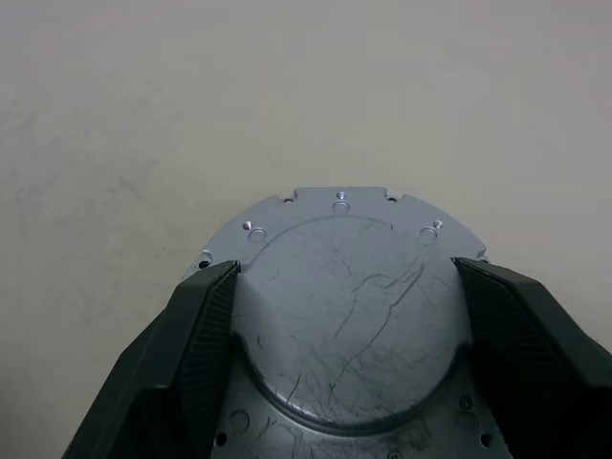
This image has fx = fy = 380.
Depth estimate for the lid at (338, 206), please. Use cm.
11.0 centimetres or so.
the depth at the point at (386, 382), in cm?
Roughly 7.8 centimetres.
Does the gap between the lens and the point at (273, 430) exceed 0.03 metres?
Yep
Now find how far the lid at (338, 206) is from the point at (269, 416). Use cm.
Just about 5.9 centimetres.
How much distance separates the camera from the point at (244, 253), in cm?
About 10.2 centimetres from the camera.
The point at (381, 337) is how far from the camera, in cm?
About 8.4 centimetres from the camera.
